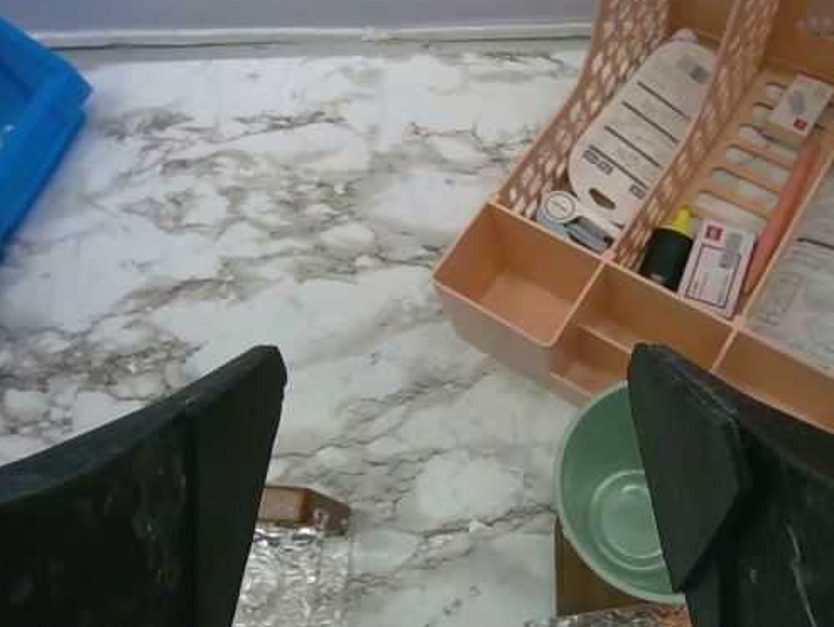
how far the mint green cup near x=605, y=501 from gripper fingers
Report lengths in mm.
Answer:
269
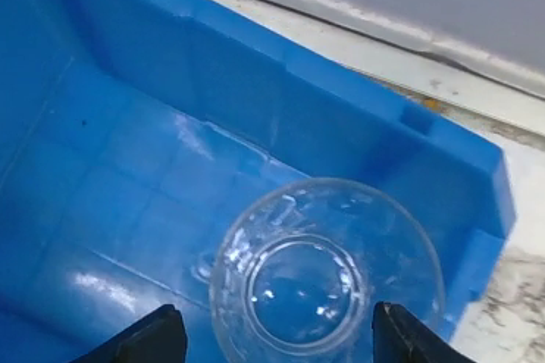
how far the blue bin near x=59, y=122 from gripper fingers
Report lengths in mm.
Answer:
195
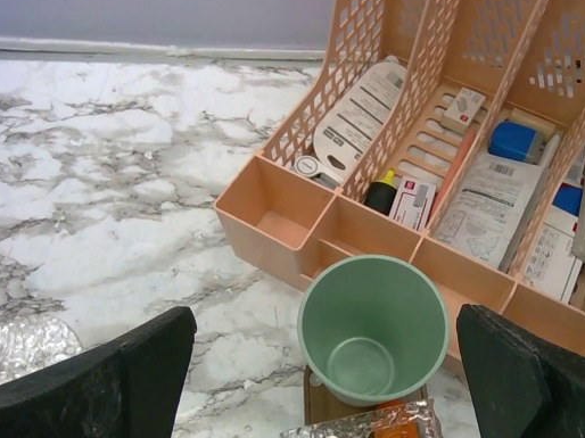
how far the marble near x=107, y=159 from gripper fingers
Report lengths in mm.
Answer:
444
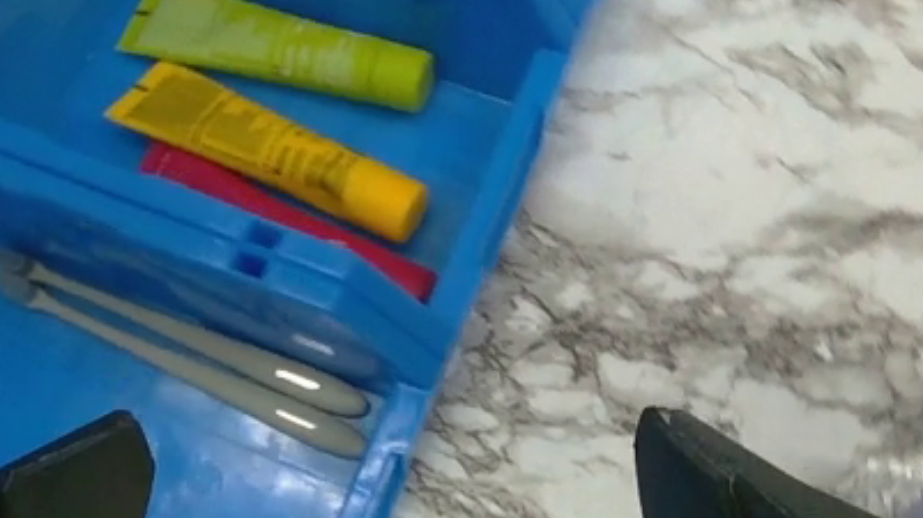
how far the green tube near x=187, y=26 from gripper fingers
Report lengths in mm.
Answer:
339
